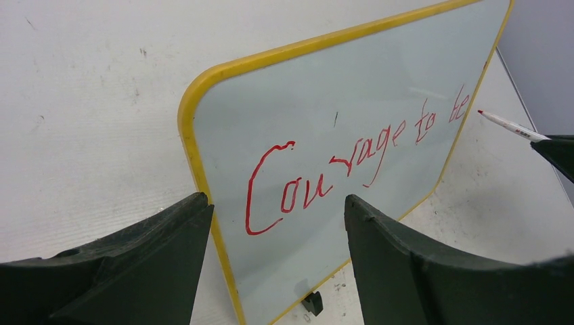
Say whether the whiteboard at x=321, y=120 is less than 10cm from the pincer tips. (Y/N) Y
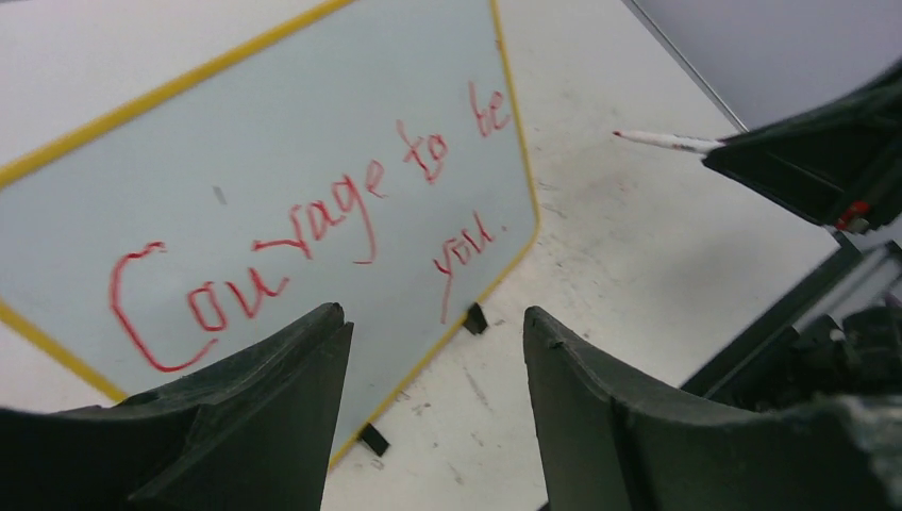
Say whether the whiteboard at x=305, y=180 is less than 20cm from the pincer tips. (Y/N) Y
